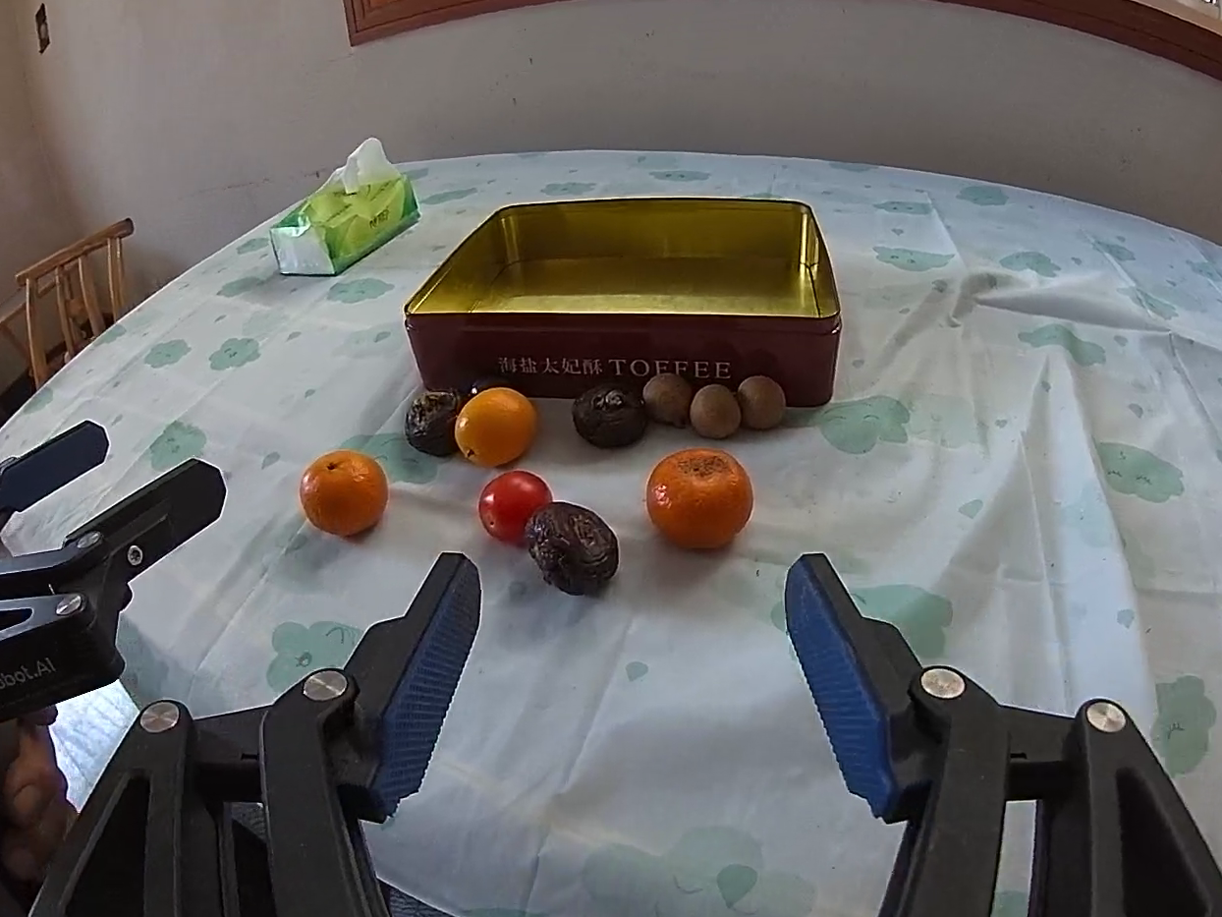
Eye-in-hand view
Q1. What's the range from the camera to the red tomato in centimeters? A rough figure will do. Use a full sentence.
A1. The camera sees the red tomato at a depth of 24 centimetres.

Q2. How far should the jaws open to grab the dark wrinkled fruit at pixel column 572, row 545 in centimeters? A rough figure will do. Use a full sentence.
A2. Side to side, the width of the dark wrinkled fruit at pixel column 572, row 545 is about 4 centimetres.

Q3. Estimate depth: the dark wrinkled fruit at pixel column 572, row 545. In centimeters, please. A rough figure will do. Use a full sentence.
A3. The estimated depth of the dark wrinkled fruit at pixel column 572, row 545 from the camera is 22 centimetres.

